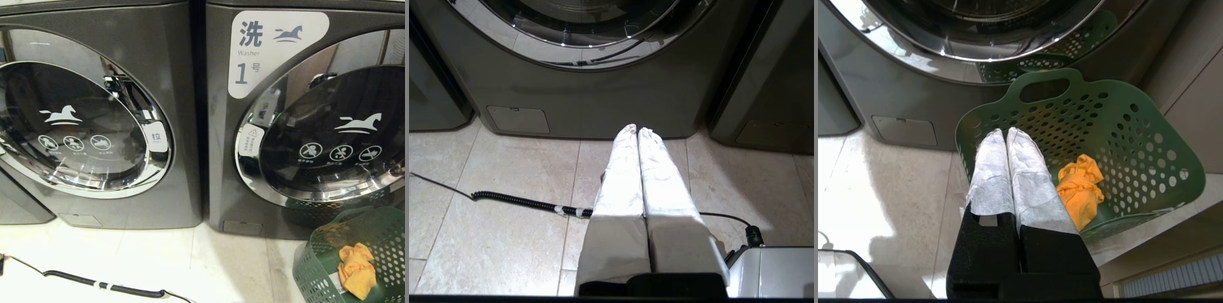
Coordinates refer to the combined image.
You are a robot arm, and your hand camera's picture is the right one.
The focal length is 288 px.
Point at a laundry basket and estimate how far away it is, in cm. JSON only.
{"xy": [1116, 122], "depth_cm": 62.6}
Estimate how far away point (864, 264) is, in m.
0.46
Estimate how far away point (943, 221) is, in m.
0.73
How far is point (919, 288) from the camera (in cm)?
64.5
